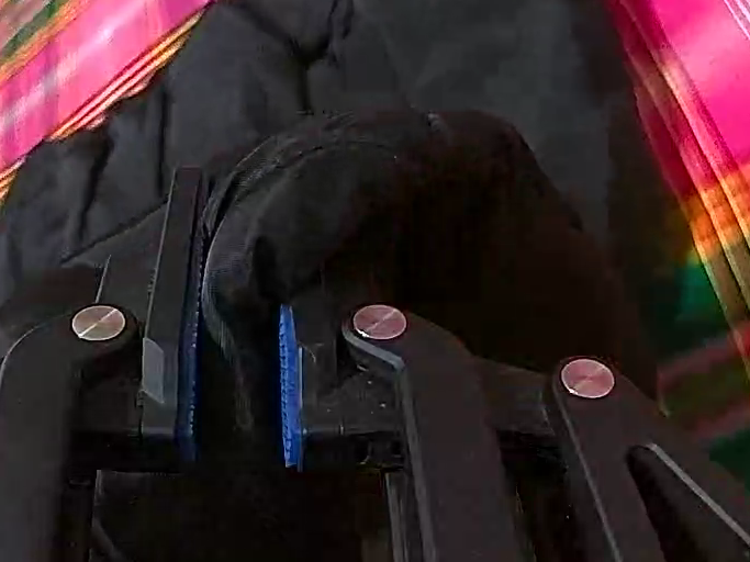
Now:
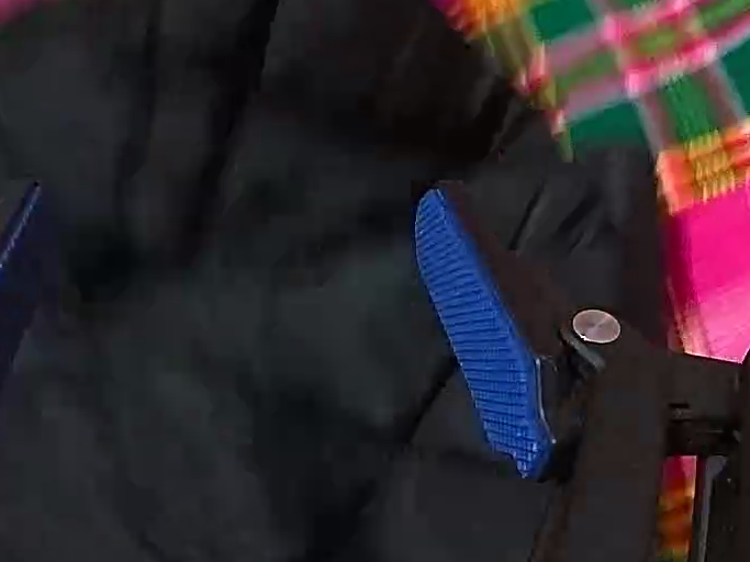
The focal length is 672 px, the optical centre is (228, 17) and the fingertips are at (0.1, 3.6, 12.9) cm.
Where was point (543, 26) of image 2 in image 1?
out of view
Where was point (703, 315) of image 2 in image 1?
[676, 50]
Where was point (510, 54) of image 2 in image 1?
out of view
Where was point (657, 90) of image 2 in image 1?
out of view
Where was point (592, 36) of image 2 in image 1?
out of view
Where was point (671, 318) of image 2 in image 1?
[647, 58]
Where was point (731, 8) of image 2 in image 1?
out of view
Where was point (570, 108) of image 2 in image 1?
out of view
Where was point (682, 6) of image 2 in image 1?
out of view
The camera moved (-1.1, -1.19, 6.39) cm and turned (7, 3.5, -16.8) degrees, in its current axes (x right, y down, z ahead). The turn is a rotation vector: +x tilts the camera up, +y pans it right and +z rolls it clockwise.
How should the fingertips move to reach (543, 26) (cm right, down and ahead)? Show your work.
In image 1: out of view, so can't triangulate
Depth by eye ≈ 30.3 cm
Right of the camera ≈ 15.4 cm
Down from the camera ≈ 0.5 cm
From the fingertips = (right, down, depth) - fingertips = (15.4, 0.5, 30.3) - (0.1, 3.6, 12.9) = (15.3, -3.1, 17.4) cm
Would the fingertips close on that exact spot? no
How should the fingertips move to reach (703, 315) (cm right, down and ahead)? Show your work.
In image 1: (676, 50)
Lens distortion: too large to triangulate
Depth by eye ≈ 17.8 cm
Right of the camera ≈ 17.0 cm
Down from the camera ≈ 10.7 cm
From the fingertips = (right, down, depth) - fingertips = (17.0, 10.7, 17.8) - (0.1, 3.6, 12.9) = (16.9, 7.1, 4.9) cm
Would the fingertips close on that exact spot? no
